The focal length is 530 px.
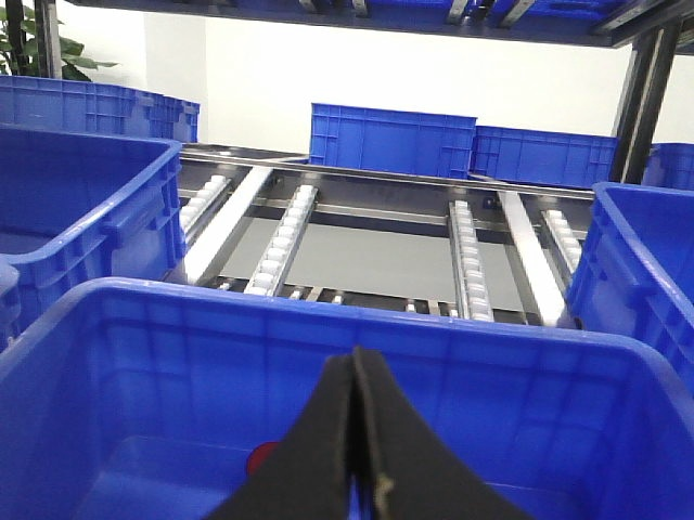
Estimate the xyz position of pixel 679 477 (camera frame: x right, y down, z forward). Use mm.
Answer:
(191, 133, 311)

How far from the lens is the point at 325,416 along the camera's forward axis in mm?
87

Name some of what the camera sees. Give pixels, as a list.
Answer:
- red cap [260,457]

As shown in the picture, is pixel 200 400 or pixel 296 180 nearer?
pixel 200 400

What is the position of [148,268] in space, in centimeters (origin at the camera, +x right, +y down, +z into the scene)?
(-23.5, 2.2, 61.8)

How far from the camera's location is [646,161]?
1.53 m

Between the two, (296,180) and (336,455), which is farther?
(296,180)

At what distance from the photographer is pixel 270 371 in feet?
1.36

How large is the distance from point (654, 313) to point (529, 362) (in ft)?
0.52

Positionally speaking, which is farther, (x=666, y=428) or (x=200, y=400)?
(x=200, y=400)

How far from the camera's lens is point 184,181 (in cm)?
100.0

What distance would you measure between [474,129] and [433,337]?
0.94m

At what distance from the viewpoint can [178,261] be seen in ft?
2.28

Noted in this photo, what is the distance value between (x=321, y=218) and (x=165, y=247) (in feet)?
1.23

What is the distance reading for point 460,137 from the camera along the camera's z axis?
4.055 ft

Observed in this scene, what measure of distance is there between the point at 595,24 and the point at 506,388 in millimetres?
1460

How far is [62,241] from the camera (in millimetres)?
445

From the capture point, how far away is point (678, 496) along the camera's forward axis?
0.31 m
